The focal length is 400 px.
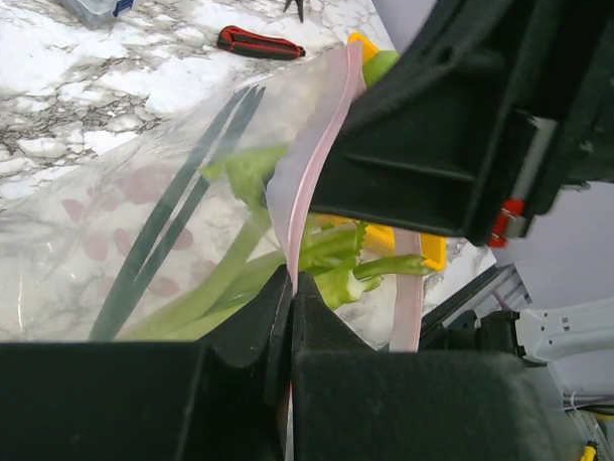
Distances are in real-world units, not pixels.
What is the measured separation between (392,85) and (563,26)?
55 millimetres

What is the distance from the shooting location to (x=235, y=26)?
582mm

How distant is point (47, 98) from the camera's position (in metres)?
0.415

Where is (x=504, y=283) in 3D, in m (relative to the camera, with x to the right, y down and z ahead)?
(0.413, 0.110, 0.815)

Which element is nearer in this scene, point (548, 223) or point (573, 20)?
point (573, 20)

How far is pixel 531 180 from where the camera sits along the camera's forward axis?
136 mm

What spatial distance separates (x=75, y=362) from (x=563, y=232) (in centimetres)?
89.0

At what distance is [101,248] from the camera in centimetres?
40.0

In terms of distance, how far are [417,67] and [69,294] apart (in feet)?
1.223

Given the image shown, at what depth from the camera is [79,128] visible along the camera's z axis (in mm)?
424

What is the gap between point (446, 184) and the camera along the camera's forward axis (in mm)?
154

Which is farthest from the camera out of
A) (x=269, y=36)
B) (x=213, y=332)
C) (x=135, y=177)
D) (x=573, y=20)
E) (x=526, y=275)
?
(x=526, y=275)

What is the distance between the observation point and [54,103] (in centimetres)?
41.8

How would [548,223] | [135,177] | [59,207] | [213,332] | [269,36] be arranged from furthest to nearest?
[548,223], [269,36], [135,177], [59,207], [213,332]

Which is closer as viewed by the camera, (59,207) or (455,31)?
(455,31)

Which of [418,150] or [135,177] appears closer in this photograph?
[418,150]

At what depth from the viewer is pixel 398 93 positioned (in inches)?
5.29

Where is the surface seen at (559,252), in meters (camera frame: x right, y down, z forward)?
(0.501, 0.043, 0.772)

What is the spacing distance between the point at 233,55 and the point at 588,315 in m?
0.594

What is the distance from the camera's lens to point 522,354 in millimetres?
513

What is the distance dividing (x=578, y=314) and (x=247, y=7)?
65.8 cm

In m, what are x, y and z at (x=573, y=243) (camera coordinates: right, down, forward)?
(0.513, 0.024, 0.748)
